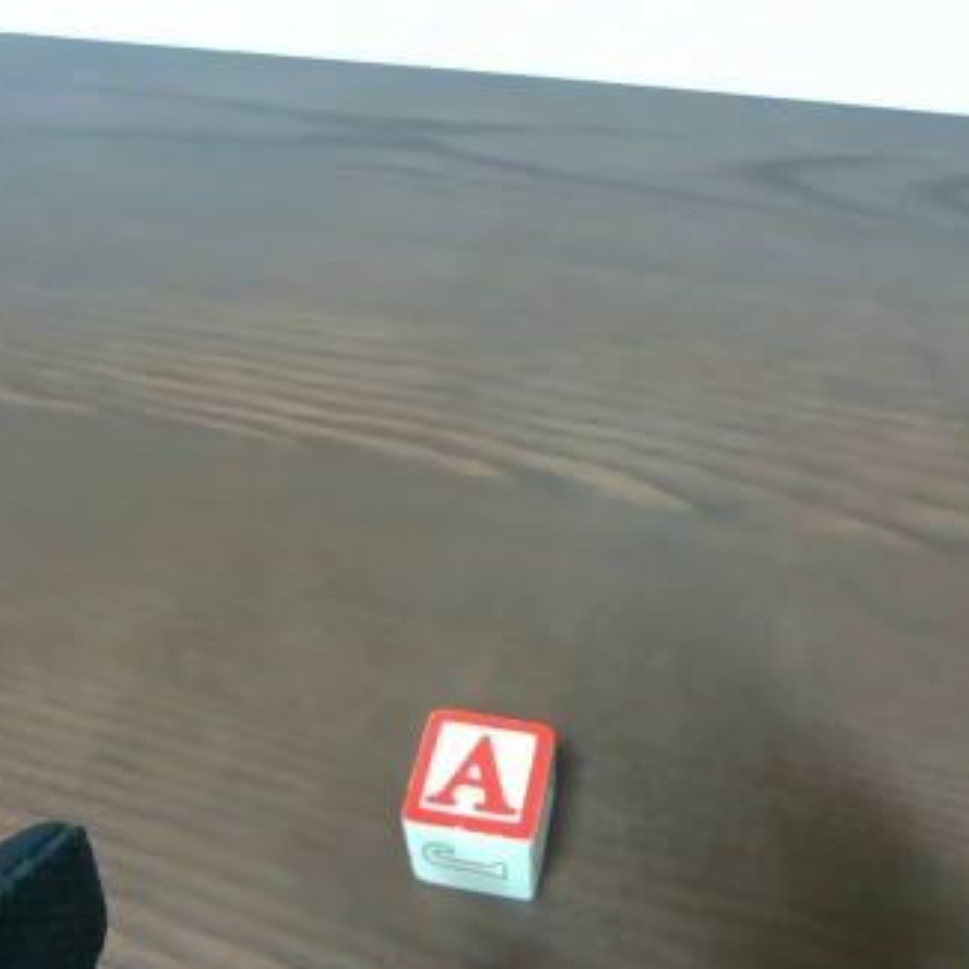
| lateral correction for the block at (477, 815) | left |
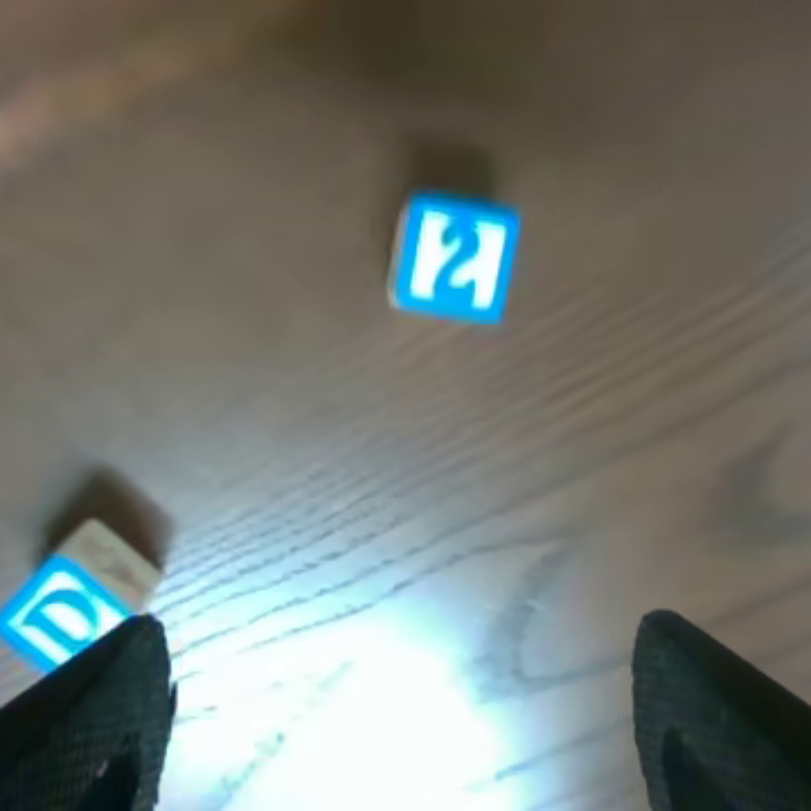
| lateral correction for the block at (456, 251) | right |
